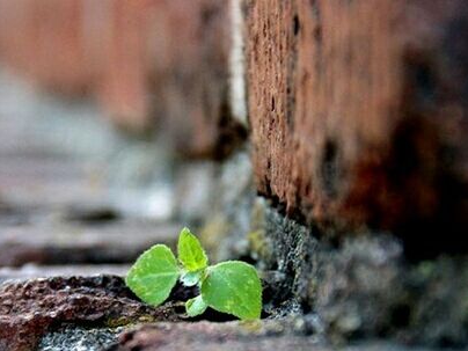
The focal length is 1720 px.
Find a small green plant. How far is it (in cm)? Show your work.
Pixel: (197, 272)
Opposite edges: (132, 265), (262, 295)
Apparent size = sqrt((262 - 132)^2 + (295 - 265)^2) = 133 px
Actual size: about 2.5 cm
Distance from the camera = focal length * actual size / apparent size = 1720 * 2.5 / 133 = 32.3 cm
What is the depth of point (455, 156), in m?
0.25
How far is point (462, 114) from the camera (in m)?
0.25
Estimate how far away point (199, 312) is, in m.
0.32
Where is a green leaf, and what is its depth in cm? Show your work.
Pixel: (234, 290)
Opposite edges: (207, 272), (262, 308)
Apparent size = sqrt((262 - 207)^2 + (308 - 272)^2) = 66 px
Actual size: about 1.2 cm
Distance from the camera = focal length * actual size / apparent size = 1720 * 1.2 / 66 = 31.3 cm
